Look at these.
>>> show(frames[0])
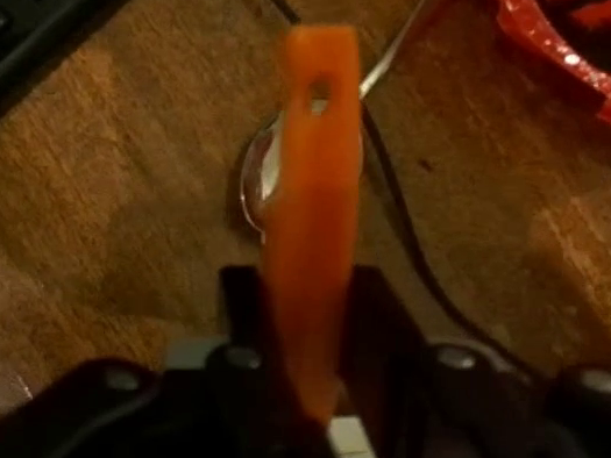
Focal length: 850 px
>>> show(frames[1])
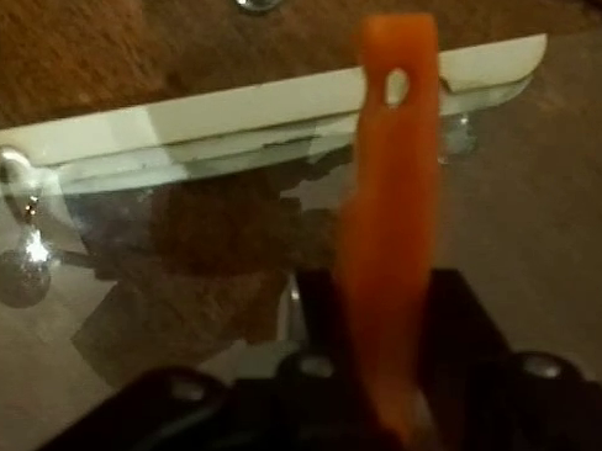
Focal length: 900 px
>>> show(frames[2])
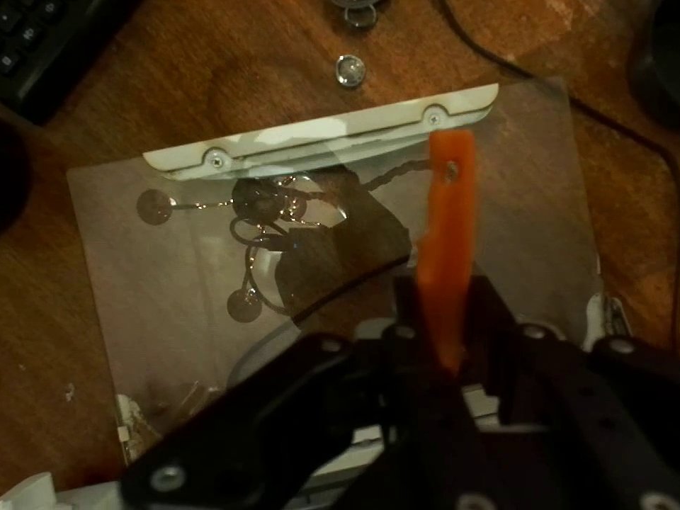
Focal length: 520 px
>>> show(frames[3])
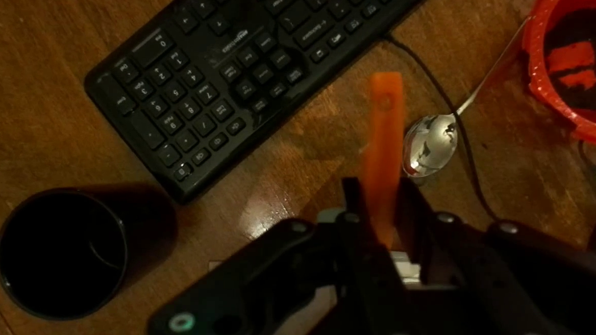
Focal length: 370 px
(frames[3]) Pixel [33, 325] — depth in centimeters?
approximately 33.1 cm
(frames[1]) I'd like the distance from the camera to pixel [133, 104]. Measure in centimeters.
approximately 28.8 cm
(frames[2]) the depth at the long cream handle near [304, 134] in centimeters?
approximately 27.9 cm
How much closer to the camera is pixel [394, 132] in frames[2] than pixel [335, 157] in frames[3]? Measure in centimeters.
4.9 cm
